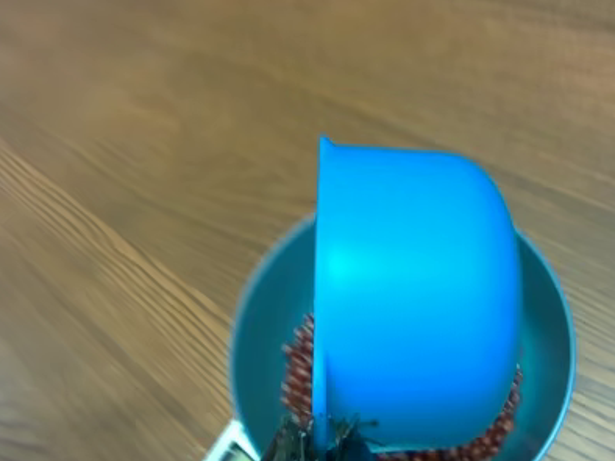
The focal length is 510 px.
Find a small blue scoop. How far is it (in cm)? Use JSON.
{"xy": [417, 255], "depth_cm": 10.7}
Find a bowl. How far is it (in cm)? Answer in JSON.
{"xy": [278, 294], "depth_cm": 29.5}
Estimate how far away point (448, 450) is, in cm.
26.0
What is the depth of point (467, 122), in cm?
41.1
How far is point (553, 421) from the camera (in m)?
0.214
